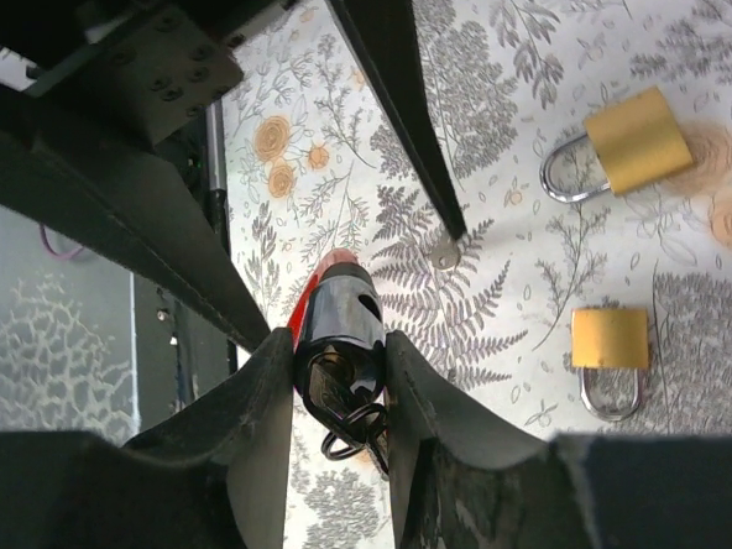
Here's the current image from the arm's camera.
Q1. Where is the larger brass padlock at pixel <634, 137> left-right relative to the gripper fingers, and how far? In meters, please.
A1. right: 0.15

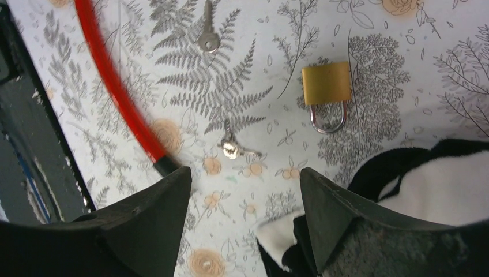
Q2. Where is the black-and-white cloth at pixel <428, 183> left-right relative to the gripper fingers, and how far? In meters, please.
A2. right: 0.12

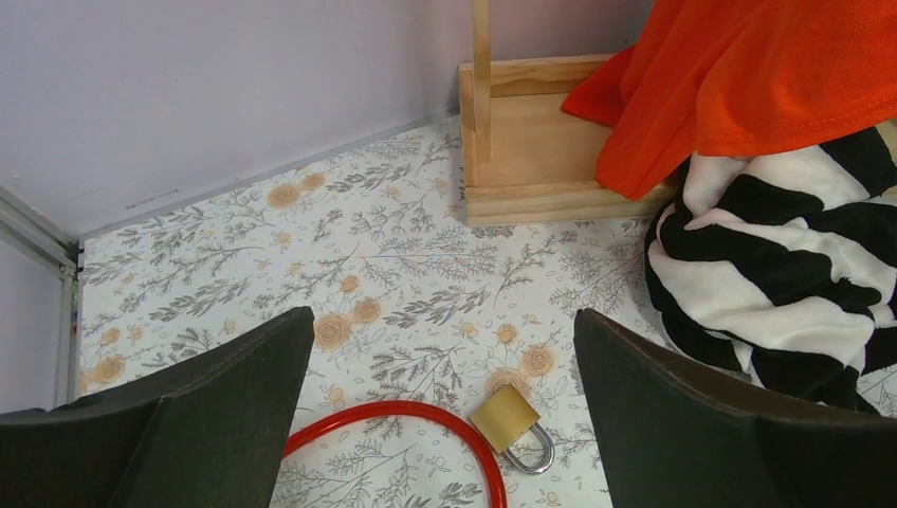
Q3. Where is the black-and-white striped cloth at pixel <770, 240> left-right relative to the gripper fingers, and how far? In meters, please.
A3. right: 0.26

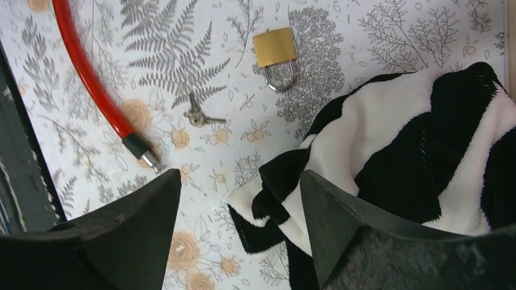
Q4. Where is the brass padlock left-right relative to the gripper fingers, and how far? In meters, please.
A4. right: 0.03

